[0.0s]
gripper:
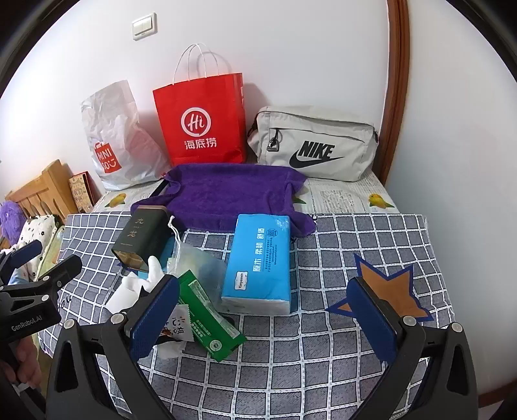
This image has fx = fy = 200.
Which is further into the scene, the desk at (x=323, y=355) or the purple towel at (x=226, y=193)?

The more distant is the purple towel.

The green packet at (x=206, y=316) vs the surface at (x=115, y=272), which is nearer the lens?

It looks like the green packet at (x=206, y=316) is nearer.

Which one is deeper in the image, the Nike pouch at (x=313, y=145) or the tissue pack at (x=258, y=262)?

It would be the Nike pouch.

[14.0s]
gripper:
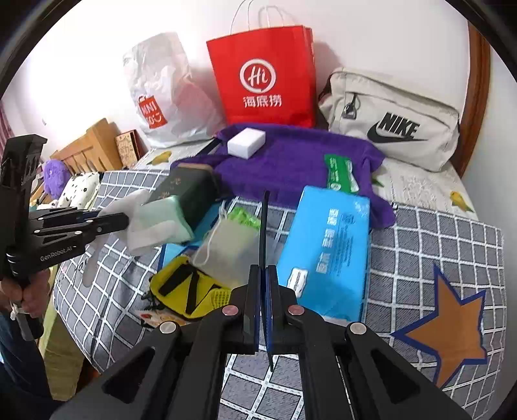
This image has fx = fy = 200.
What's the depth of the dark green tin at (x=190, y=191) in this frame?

Its depth is about 10.9 inches.

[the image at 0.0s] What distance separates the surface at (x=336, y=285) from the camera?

Maybe 11.7 inches.

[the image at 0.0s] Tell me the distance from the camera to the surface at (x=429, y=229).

I'd estimate 17.3 inches.

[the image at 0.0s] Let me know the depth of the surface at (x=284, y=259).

10.7 inches or so.

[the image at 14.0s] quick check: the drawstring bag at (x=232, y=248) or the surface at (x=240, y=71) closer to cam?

The nearer one is the drawstring bag at (x=232, y=248).

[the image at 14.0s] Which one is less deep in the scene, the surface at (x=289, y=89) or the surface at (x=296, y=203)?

The surface at (x=296, y=203) is the nearer one.

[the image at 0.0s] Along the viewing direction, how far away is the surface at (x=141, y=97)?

19.4 inches or so.

